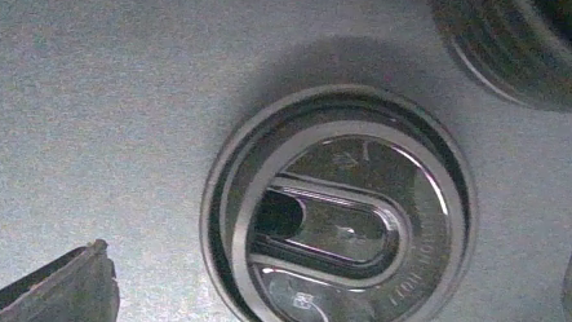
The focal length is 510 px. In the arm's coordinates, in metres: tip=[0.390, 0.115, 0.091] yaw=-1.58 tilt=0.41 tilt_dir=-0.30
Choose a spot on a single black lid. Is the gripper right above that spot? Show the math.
Single black lid: pixel (338, 217)
Going straight down, the gripper lands at: (317, 197)
Gap right in the picture ~ 0.006 m
Gap up in the picture ~ -0.007 m
Picture right, in the arm's axes = (cos(yaw), sin(yaw)) = (cos(-1.58), sin(-1.58)) = (-0.009, -1.000)
Picture up, in the arm's axes = (-sin(yaw), cos(yaw)) = (1.000, -0.009)
Move = gap right * picture right + gap up * picture up = 0.006 * (-0.009, -1.000) + (-0.007) * (1.000, -0.009) = (-0.007, -0.006) m
Target = tip + move = (0.390, 0.115) + (-0.007, -0.006) = (0.383, 0.109) m
Distance to move = sqrt((-0.007)**2 + (-0.006)**2) = 0.009 m
Lined up (within 0.02 m)? 0.009 < 0.02, so yes
